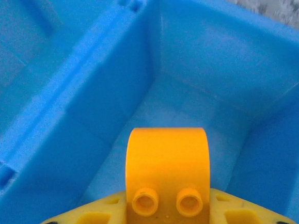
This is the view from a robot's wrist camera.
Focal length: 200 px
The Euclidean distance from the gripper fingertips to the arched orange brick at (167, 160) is 0.029 m.
